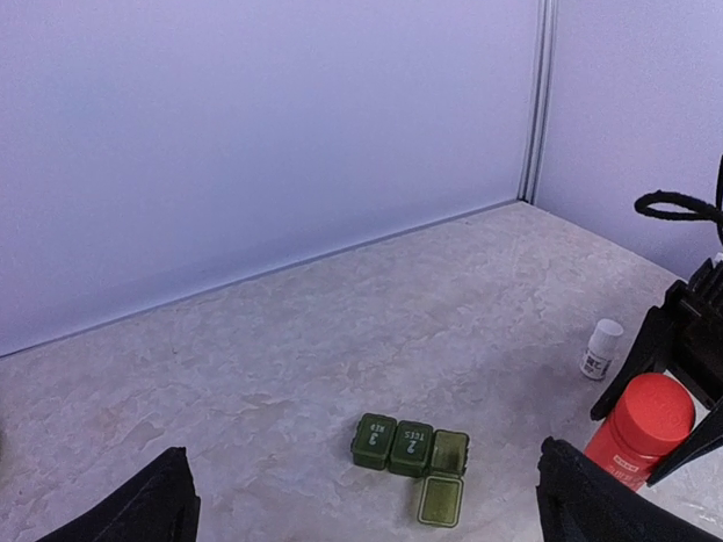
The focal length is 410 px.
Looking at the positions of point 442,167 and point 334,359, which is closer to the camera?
point 334,359

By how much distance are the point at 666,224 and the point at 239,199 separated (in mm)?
742

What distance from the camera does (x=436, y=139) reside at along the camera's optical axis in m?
0.67

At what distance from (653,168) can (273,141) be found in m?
0.67

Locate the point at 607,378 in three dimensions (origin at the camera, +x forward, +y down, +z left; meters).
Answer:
(0.372, 0.115, -0.261)

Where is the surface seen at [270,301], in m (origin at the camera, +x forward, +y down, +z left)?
(0.498, 0.037, 0.112)

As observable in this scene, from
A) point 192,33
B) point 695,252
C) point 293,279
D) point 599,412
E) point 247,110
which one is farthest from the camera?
point 695,252

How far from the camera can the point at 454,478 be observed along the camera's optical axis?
0.27m

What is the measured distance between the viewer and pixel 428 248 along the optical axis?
0.62m

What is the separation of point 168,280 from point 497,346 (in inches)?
16.54

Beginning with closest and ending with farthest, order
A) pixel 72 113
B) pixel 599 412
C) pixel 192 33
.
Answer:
pixel 599 412 → pixel 72 113 → pixel 192 33

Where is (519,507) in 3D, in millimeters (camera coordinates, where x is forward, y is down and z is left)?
(260, 180, -120)

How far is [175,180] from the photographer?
1.509 feet

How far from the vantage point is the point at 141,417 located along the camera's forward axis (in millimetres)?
327

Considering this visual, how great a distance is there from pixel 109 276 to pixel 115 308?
4.7cm

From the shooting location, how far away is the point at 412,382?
15.03 inches

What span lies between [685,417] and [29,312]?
2.145 feet

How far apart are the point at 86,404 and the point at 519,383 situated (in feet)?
1.42

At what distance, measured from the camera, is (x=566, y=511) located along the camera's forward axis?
7.7 cm

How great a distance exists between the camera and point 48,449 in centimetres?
27.7

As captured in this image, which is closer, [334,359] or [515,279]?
[334,359]

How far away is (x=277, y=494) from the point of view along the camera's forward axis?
0.28 metres

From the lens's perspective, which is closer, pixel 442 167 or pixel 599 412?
pixel 599 412
